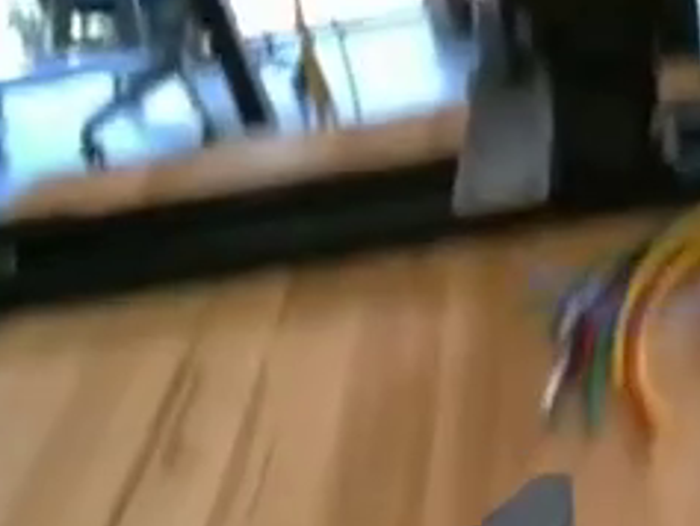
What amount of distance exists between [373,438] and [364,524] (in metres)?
0.05

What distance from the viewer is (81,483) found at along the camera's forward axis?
447 millimetres

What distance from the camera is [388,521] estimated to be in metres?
0.37

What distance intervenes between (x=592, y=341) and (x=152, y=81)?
3072 mm

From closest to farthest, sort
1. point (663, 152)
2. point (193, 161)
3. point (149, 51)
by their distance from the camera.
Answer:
1. point (663, 152)
2. point (193, 161)
3. point (149, 51)

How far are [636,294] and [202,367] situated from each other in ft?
0.71

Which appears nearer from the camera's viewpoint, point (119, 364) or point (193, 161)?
point (119, 364)

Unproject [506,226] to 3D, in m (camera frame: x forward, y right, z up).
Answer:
(0.527, 0.086, 0.021)

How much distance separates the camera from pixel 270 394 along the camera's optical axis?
463 millimetres

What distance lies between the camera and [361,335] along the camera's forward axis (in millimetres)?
483

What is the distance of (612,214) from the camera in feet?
1.66

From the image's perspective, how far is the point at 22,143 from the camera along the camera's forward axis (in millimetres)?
3455

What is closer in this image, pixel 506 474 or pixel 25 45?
pixel 506 474

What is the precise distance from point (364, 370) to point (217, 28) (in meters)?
1.97

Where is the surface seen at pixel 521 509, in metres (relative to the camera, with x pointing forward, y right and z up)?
(0.088, 0.016, -0.023)

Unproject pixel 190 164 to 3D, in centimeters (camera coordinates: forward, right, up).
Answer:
(71.7, -10.5, 6.7)

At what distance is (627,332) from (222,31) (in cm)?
202.4

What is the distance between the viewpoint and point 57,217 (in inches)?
26.13

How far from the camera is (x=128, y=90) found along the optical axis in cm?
337.7

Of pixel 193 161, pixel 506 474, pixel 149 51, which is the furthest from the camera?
pixel 149 51

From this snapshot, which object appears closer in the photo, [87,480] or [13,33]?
[87,480]

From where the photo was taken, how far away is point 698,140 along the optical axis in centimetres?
51.6

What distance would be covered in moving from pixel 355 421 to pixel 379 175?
212 mm
